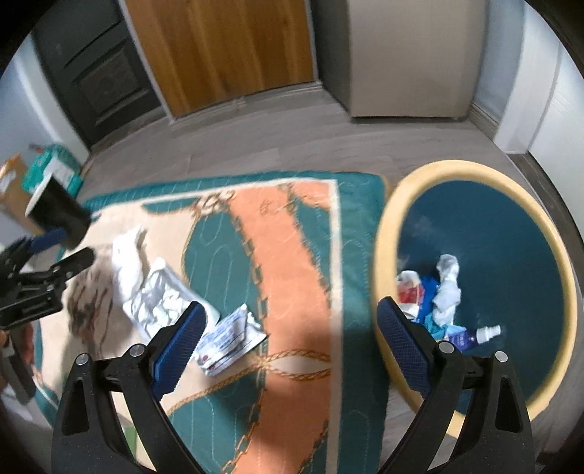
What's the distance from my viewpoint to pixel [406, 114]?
Around 24.7 inches

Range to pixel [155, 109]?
Around 41.4 inches

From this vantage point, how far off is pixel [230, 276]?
Around 7.2 inches

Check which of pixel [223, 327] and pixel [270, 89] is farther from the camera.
Pixel [270, 89]

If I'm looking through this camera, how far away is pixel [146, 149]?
Around 32.4 inches

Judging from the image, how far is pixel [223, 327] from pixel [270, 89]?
Around 34.5 inches

